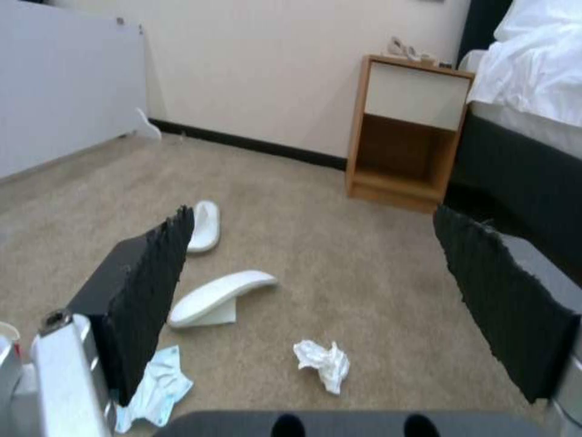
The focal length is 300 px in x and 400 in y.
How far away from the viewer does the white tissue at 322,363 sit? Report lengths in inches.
22 inches.
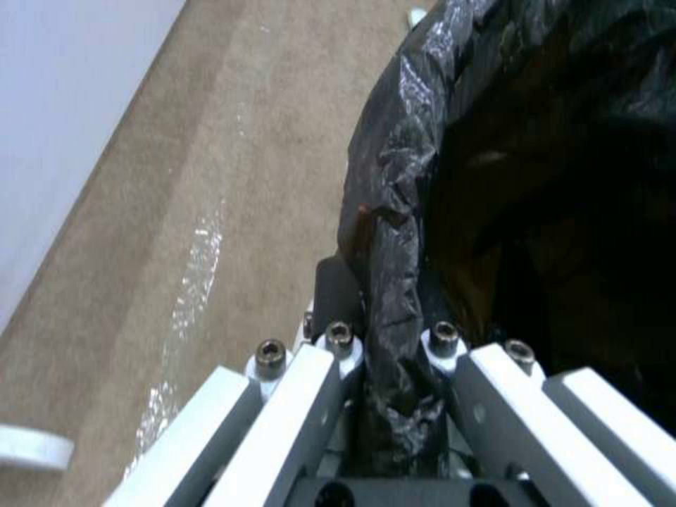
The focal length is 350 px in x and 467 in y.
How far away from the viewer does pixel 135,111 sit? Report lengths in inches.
28 inches.
